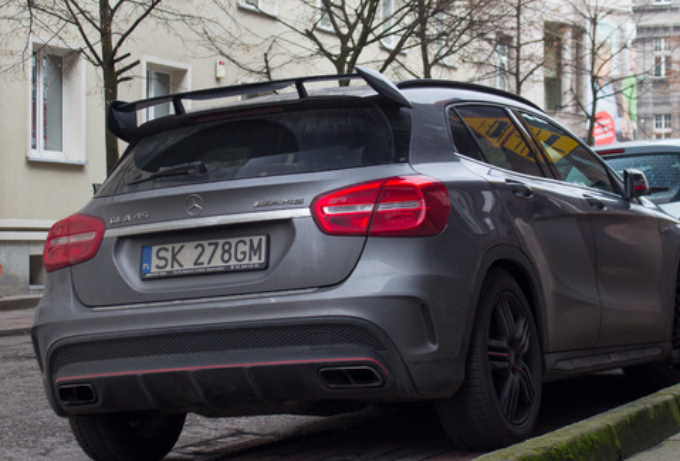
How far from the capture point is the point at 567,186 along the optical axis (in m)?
6.50

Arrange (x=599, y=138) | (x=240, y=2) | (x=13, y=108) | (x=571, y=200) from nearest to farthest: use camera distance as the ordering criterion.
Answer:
(x=571, y=200) → (x=13, y=108) → (x=240, y=2) → (x=599, y=138)

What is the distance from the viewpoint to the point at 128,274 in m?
5.21

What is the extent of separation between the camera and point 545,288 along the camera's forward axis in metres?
5.82

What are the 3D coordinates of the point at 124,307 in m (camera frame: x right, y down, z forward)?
(-0.84, 0.30, 5.16)

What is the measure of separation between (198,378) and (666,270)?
11.0 feet

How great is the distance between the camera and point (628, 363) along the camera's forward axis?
21.9 feet

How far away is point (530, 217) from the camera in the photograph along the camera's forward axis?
5.82 metres

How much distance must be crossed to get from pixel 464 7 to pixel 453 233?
17.2 meters

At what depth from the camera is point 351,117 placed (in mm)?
5308

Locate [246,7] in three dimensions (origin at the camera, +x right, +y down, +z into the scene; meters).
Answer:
(-1.80, -4.29, 25.32)

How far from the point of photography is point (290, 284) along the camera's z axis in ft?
16.1

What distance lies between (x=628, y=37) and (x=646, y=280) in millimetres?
33777

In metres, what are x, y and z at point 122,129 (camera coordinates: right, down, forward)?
(-0.98, -0.45, 5.95)

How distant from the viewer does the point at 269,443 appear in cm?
609

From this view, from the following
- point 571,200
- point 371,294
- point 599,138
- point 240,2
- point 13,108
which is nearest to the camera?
point 371,294

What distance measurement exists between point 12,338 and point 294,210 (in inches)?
396

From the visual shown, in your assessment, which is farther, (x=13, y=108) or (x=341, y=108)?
(x=13, y=108)

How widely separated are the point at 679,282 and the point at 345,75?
10.3 feet

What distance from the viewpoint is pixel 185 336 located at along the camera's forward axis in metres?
5.01

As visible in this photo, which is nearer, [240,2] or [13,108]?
[13,108]

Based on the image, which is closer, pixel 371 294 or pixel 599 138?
pixel 371 294

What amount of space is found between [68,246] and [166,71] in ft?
60.2
